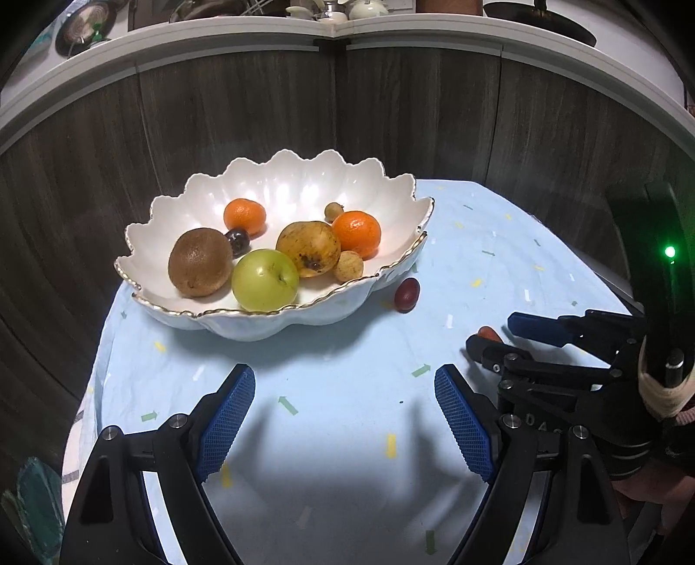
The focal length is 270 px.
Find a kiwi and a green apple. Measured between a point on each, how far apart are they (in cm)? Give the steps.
Kiwi: pixel (201, 256), depth: about 18.1 cm
Green apple: pixel (266, 277), depth: about 16.7 cm
Gap across the image: about 6.1 cm
Depth gap = 18.1 - 16.7 = 1.4 cm
Total distance = sqrt(gap across the image^2 + depth gap^2) = sqrt(6.1^2 + 1.4^2) = 6.3 cm
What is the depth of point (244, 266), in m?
0.167
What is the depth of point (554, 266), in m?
0.244
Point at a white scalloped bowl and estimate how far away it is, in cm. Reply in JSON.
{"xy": [293, 187], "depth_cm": 31.7}
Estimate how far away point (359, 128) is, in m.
0.540
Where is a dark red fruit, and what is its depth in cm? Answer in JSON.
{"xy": [406, 295], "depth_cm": 20.3}
